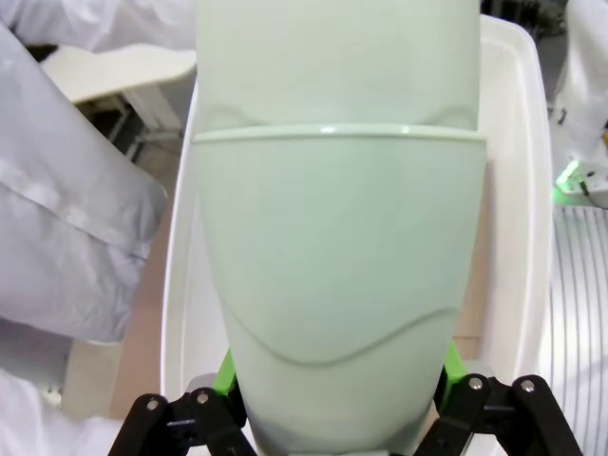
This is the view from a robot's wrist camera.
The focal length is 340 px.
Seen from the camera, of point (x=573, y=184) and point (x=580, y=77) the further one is point (x=573, y=184).
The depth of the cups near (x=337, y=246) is 6.4 cm.
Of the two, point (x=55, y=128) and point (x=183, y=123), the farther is point (x=183, y=123).
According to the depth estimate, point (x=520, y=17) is 121.2 cm from the camera.
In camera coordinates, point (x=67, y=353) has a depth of 146.1 cm.
